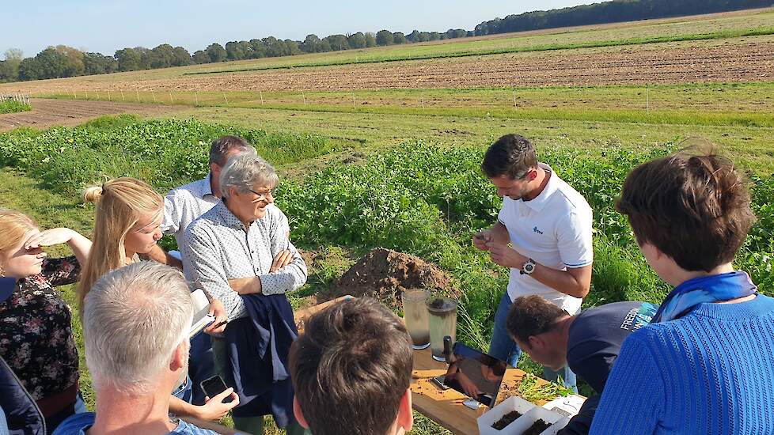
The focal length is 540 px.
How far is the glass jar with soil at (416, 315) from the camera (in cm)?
291.0
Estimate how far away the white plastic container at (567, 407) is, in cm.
239.0
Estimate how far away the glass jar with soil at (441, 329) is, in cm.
280.5
